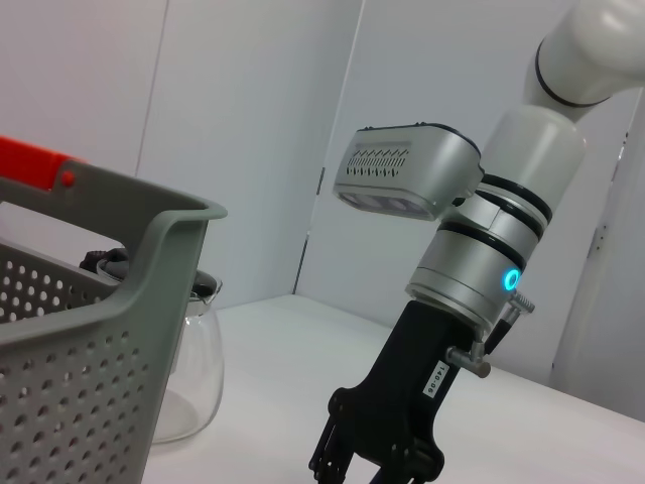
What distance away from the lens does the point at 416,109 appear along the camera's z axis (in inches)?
35.71

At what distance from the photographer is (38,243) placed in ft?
1.745

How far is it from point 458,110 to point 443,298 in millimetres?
591

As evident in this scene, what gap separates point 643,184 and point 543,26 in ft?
0.815

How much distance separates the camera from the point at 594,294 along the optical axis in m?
0.838

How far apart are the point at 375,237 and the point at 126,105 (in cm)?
47.1

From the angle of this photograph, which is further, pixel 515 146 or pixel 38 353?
pixel 515 146

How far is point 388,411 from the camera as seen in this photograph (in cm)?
35.5

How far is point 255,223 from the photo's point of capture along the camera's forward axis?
831 millimetres

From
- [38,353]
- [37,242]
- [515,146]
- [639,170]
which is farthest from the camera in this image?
[639,170]

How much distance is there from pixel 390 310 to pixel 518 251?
0.589 m

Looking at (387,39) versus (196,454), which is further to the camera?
(387,39)

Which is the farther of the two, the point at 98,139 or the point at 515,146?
the point at 98,139

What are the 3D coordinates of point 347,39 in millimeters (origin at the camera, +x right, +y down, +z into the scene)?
(46, -306, 916)

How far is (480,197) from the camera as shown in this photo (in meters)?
0.365

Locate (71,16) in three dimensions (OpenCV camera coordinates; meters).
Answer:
(-0.195, -0.183, 0.494)

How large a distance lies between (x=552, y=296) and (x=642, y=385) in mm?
160

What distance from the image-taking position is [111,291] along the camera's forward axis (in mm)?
354

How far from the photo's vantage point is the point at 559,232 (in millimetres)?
847

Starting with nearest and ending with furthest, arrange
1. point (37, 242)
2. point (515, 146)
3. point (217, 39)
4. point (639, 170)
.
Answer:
point (515, 146), point (37, 242), point (217, 39), point (639, 170)

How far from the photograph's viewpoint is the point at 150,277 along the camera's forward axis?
248 mm

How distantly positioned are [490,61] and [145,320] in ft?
2.416

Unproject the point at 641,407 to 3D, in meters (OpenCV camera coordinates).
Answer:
(0.434, 0.217, 0.827)
